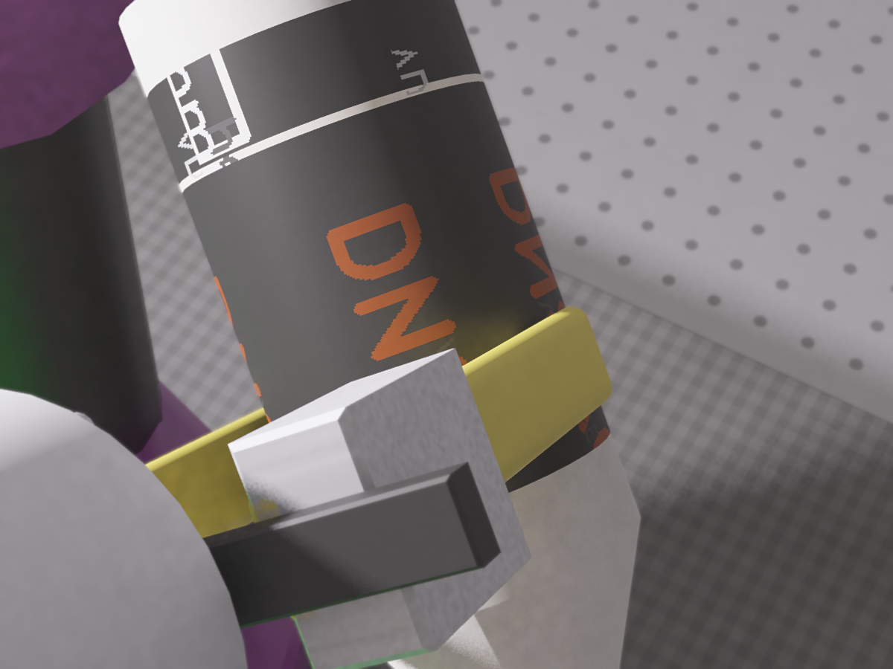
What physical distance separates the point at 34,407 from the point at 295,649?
48.3cm

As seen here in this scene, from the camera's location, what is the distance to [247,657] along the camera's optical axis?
0.632 m

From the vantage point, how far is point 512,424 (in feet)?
0.764

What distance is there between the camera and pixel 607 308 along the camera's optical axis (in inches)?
29.84

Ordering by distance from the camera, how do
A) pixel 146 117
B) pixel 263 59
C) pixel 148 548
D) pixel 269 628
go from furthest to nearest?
pixel 146 117
pixel 269 628
pixel 263 59
pixel 148 548

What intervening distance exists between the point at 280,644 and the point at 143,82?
395mm

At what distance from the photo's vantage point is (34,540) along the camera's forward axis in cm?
14.8

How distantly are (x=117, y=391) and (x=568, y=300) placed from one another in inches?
13.85

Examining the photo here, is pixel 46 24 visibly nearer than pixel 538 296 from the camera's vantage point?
No

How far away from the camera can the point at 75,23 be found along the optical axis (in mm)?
327

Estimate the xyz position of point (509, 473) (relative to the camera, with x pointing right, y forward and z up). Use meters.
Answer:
(0.010, 0.228, -0.021)

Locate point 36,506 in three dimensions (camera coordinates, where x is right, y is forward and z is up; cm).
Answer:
(-4.2, 15.2, -1.8)

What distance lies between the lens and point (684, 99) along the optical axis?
169.7 centimetres

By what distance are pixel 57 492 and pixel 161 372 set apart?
60.7 cm

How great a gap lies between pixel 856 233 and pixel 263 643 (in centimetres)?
110.3

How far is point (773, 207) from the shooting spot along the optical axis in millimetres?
1606

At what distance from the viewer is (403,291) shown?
0.262 meters

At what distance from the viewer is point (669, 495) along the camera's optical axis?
2.294ft

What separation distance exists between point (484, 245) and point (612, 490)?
0.173 feet

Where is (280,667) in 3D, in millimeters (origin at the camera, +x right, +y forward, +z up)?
(-70, 628, -141)

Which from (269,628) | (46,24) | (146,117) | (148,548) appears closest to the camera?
(148,548)

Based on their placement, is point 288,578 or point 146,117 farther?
point 146,117
